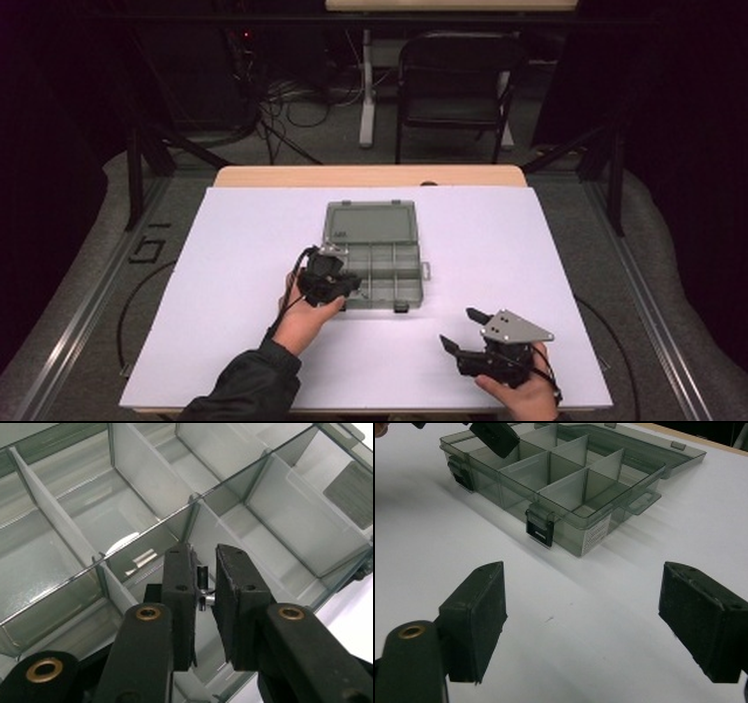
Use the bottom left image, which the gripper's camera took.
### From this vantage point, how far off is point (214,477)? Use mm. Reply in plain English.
Depth: 183mm.

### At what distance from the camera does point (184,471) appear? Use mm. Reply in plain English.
I'd say 181mm.

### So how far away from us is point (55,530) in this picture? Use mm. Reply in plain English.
That's 152mm.

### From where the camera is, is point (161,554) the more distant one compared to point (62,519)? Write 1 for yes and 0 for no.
1

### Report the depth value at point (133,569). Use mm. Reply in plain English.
Depth: 147mm.

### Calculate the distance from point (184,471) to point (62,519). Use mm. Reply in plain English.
About 89mm, straight-line.

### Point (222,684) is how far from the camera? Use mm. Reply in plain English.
The camera is 133mm from point (222,684).

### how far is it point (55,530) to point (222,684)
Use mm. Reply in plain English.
My estimate is 112mm.

